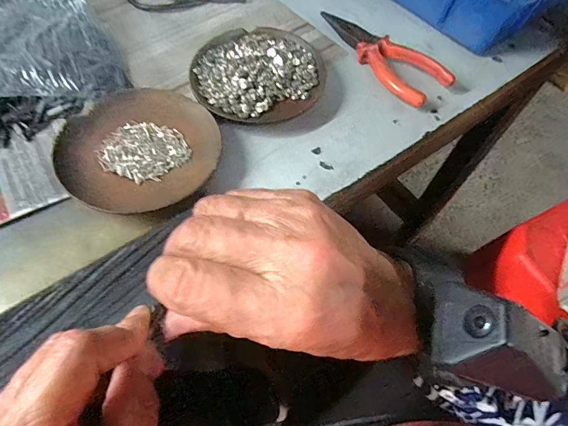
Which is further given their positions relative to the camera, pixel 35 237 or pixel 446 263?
pixel 446 263

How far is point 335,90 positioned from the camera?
0.33m

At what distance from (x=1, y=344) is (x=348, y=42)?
0.36 meters

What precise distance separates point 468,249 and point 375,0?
2.588ft

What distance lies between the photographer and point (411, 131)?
12.27 inches

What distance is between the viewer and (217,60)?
32.4 centimetres

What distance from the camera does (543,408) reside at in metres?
0.19

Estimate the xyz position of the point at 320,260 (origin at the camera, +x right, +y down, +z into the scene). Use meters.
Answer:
(0.012, 0.017, 0.129)

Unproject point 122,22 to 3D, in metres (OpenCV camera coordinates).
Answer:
(-0.159, -0.189, 0.371)

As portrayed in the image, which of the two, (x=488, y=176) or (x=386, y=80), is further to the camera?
(x=488, y=176)

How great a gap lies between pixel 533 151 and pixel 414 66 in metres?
1.06

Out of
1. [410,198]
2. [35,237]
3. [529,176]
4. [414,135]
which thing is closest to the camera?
[35,237]

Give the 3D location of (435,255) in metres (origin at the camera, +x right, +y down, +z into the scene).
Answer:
(0.412, 0.117, 1.019)

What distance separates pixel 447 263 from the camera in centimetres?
101.2

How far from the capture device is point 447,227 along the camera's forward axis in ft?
3.37

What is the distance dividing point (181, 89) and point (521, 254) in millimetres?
400

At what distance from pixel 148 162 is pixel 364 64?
21.7cm

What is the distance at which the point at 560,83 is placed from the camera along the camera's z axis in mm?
1295

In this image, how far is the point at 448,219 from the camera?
1.03 m

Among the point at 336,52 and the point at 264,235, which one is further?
the point at 336,52

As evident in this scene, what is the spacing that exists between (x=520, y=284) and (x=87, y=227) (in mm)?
450

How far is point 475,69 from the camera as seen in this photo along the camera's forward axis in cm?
35.2

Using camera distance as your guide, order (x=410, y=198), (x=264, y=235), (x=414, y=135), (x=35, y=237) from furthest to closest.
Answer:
(x=410, y=198), (x=414, y=135), (x=35, y=237), (x=264, y=235)
